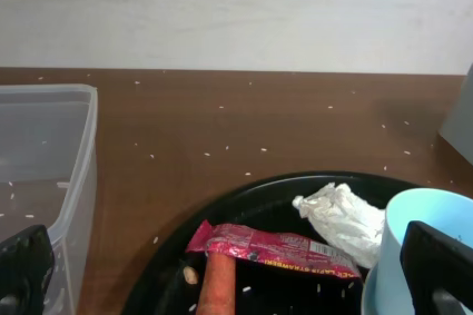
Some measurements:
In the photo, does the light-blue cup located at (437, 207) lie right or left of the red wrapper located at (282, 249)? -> right
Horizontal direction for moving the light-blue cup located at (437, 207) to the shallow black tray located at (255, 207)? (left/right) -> left
